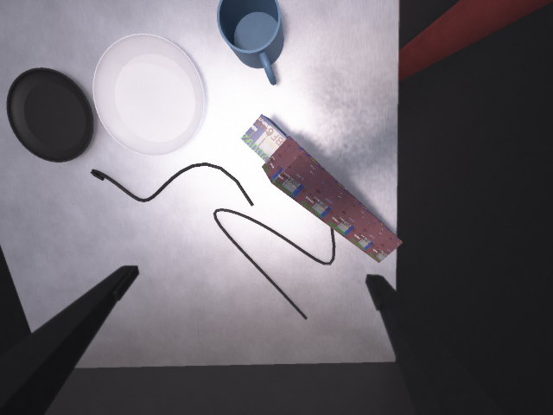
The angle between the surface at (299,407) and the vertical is 0°.
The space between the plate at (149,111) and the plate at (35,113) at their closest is 2 centimetres.
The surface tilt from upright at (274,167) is 30°.
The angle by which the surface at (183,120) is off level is 0°.
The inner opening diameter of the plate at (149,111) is 18 centimetres.
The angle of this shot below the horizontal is 75°.
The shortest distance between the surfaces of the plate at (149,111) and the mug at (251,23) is 6 centimetres.
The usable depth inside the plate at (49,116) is 1 centimetre.
